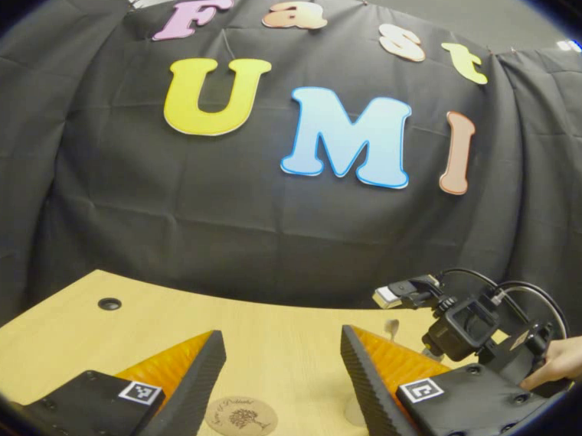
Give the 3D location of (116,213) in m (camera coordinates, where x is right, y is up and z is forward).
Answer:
(-0.634, 0.022, 0.726)

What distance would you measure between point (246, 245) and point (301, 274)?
21.5cm

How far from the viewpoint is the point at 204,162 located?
75.1 cm

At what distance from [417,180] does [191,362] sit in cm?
85.7

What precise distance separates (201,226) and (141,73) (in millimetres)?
763

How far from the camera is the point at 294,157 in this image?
0.768 metres

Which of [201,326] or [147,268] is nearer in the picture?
[201,326]

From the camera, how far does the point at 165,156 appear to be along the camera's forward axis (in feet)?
2.409

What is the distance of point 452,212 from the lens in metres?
0.779

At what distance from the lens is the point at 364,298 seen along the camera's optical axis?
824 mm

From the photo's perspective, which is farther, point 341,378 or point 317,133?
point 317,133

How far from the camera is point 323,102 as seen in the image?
0.744 metres

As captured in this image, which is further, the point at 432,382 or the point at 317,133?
the point at 317,133

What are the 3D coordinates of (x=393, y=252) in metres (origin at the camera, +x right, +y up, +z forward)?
(0.362, -0.138, 0.799)

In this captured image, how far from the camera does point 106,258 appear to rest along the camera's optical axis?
2.422ft

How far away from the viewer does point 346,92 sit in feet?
2.426

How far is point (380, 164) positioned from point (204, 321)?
2.437ft

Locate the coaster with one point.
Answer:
(241,417)
